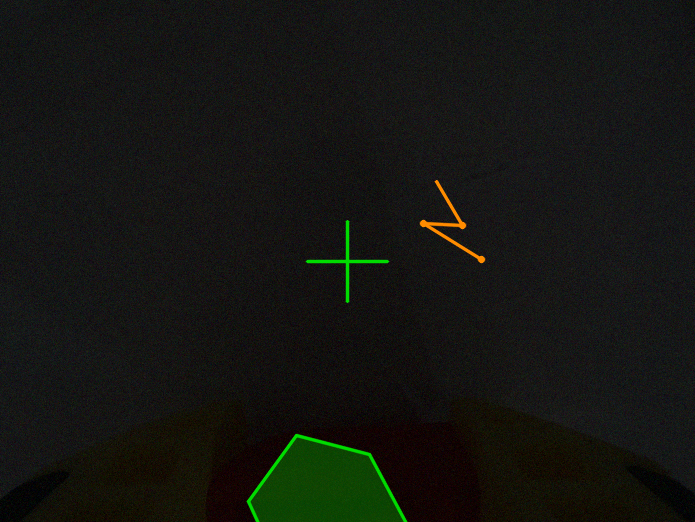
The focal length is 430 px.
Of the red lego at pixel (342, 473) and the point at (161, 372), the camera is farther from the point at (161, 372).
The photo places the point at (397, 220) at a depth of 9 cm.
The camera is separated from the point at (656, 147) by 9 cm.
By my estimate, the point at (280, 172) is 9 cm from the camera.
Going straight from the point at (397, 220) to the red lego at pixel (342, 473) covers 5 cm.
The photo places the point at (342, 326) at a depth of 9 cm.
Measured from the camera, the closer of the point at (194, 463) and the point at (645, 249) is the point at (194, 463).
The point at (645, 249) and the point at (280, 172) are 8 cm apart.
